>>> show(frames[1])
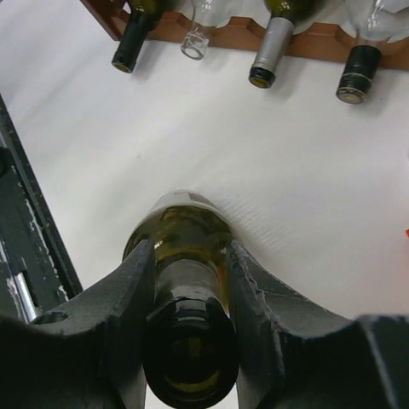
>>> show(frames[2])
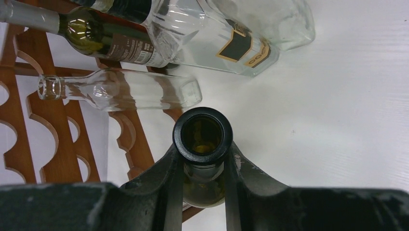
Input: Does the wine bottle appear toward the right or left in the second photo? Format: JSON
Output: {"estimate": "left"}
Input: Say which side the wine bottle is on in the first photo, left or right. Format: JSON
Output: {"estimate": "left"}
